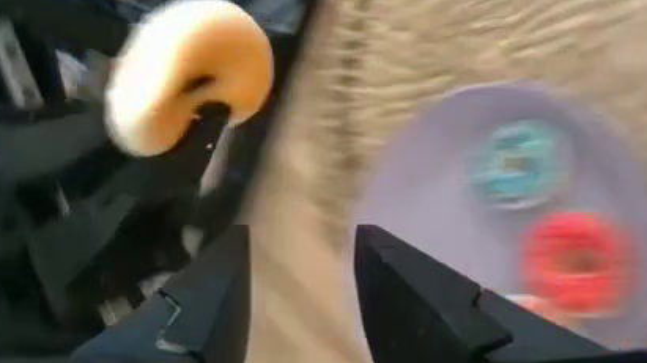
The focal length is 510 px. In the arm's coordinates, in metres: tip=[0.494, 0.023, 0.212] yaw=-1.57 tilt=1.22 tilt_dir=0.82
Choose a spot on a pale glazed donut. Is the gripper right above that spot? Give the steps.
Pale glazed donut: at (194, 60)
Spot straight below the gripper: right of the picture
Offset right in the picture ≈ -0.026 m
Offset up in the picture ≈ 0.055 m
Picture right, in the arm's axes = (cos(yaw), sin(yaw)) = (cos(-1.57), sin(-1.57)) = (0.001, -1.000)
Picture up, in the arm's axes = (-sin(yaw), cos(yaw)) = (1.000, 0.001)
Move = offset right × picture right + offset up × picture up = -0.026 × (0.001, -1.000) + 0.055 × (1.000, 0.001) = (0.055, 0.026) m
New position = tip + move = (0.494, 0.023) + (0.055, 0.026) = (0.549, 0.049) m
Distance to move = √(0.055² + 0.026²) = 0.061 m
Lined up (within 0.02 m)? 0.061 ≥ 0.02, so no
